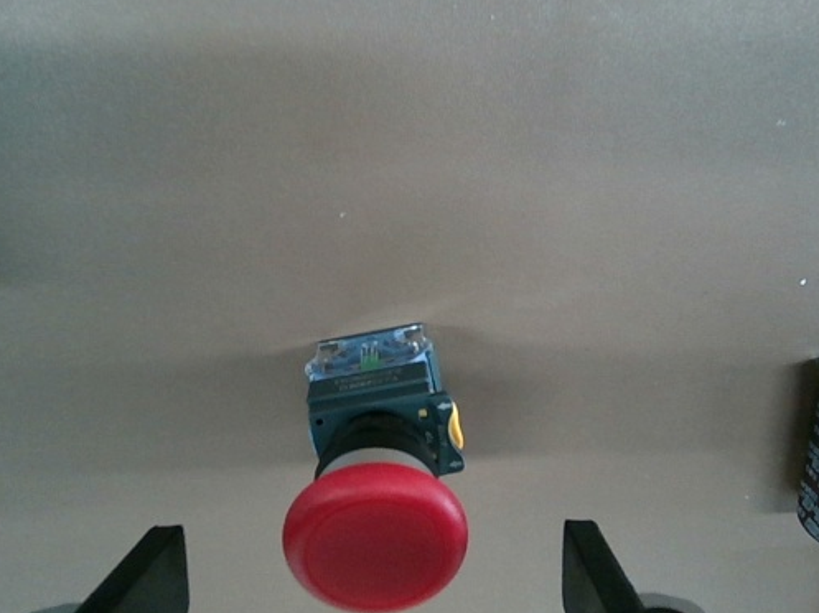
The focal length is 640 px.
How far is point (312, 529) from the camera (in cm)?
13.0
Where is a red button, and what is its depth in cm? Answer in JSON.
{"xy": [374, 538], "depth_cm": 13.2}
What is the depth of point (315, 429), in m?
0.163
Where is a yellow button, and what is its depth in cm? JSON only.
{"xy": [452, 425], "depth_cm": 16.7}
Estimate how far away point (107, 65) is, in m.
0.163
